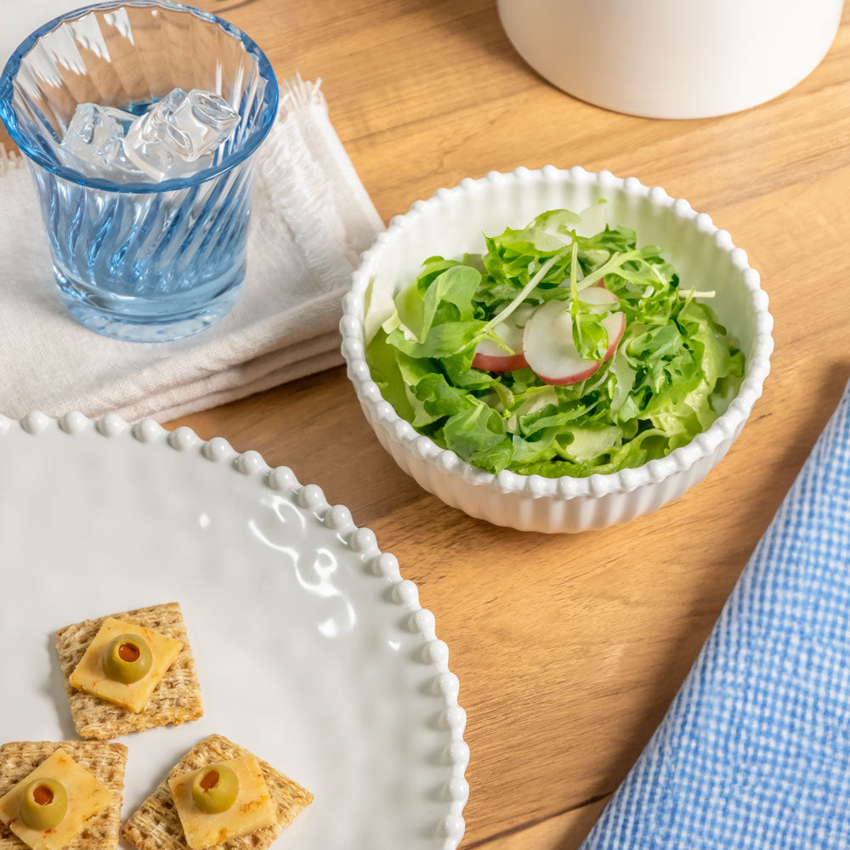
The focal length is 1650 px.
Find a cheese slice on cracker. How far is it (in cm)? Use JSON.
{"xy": [119, 689], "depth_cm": 53.9}
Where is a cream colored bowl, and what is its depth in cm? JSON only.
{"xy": [513, 210], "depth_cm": 64.1}
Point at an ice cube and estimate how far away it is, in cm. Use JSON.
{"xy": [180, 133], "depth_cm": 61.8}
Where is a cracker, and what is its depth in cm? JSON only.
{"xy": [165, 694], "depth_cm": 54.4}
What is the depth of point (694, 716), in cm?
55.2
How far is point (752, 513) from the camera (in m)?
0.616
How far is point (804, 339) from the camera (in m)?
0.662
